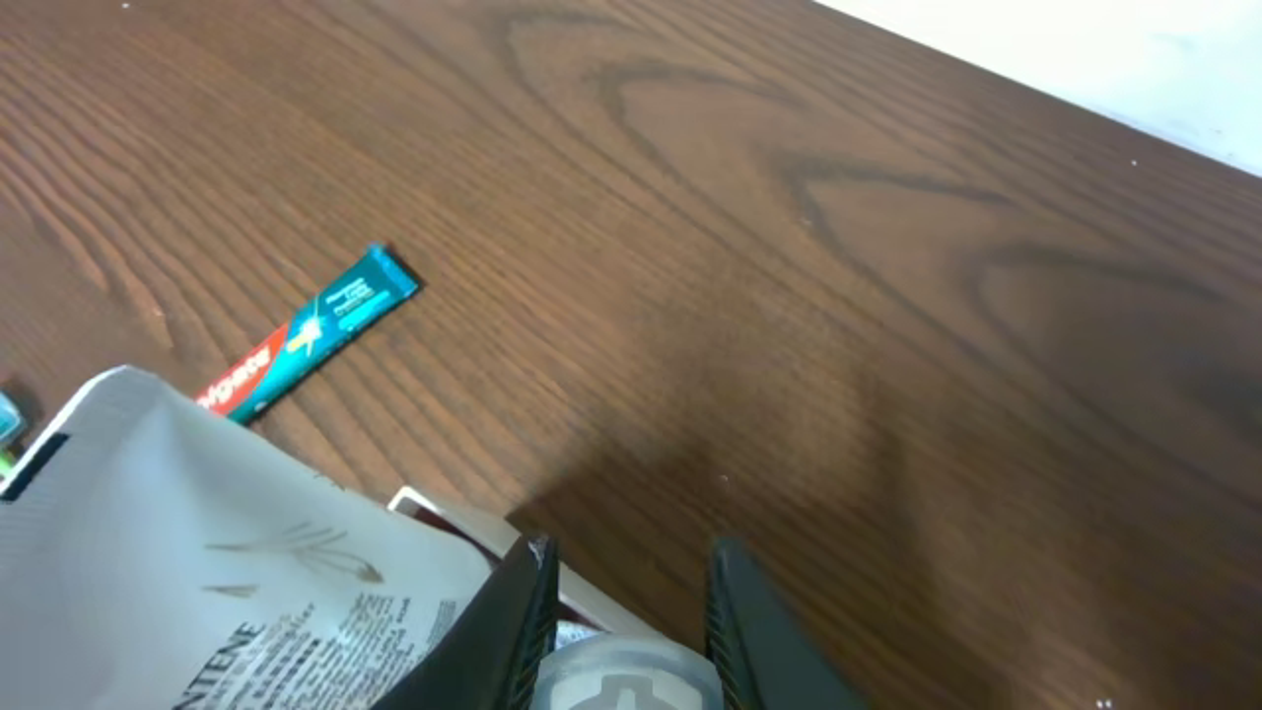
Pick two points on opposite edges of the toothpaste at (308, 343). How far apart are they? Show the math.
Physical size: about 2.4 cm
Endpoints: (289, 321), (323, 360)
Size in the image = sqrt((323 - 289)^2 + (360 - 321)^2) = 52 px
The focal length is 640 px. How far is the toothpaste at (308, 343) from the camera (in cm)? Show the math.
Distance = focal length * physical size / size in the image = 640 * 2.4 / 52 = 29.5 cm
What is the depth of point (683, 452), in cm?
26.9
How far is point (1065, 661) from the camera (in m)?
0.226
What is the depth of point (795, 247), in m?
0.295
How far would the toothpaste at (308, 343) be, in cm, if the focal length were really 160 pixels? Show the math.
Distance = focal length * physical size / size in the image = 160 * 2.4 / 52 = 7.4 cm
